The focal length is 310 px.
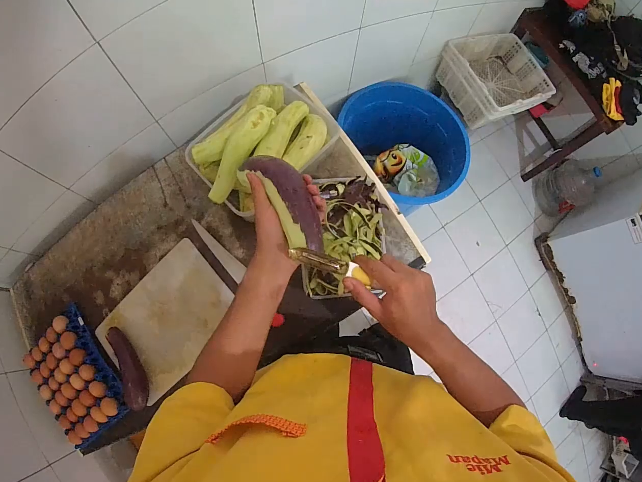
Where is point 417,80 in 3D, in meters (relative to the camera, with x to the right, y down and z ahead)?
(0.407, -0.680, 1.157)

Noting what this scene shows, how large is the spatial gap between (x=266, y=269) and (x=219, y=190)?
0.222 metres

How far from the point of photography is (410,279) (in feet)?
1.184

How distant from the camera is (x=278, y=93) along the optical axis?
627 mm

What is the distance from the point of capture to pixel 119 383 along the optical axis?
1.704 feet

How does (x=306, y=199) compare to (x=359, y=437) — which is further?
(x=306, y=199)

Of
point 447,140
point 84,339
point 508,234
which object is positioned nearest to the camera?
point 84,339

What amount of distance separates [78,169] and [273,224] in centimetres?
53.6

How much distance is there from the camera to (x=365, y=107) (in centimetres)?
108.7

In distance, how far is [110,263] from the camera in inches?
24.07

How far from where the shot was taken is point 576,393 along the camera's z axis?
121.8 centimetres

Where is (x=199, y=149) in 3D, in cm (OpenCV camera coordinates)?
(-23.0, -17.3, 54.2)

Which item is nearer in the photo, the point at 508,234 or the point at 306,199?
the point at 306,199

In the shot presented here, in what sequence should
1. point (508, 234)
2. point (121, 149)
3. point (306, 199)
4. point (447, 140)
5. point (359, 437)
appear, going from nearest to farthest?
point (359, 437) → point (306, 199) → point (121, 149) → point (447, 140) → point (508, 234)

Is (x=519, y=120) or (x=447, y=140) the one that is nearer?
(x=447, y=140)

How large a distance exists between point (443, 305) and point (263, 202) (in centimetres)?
126.0

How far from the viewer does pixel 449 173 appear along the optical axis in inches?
44.23

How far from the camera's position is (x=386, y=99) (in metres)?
1.085

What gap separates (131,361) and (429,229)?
1.337 m

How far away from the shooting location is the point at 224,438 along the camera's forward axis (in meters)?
0.245

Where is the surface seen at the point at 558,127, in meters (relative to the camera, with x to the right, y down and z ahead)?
(1.321, -0.639, 1.287)

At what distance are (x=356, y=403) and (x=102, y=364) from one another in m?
0.567

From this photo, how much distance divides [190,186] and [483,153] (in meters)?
1.551
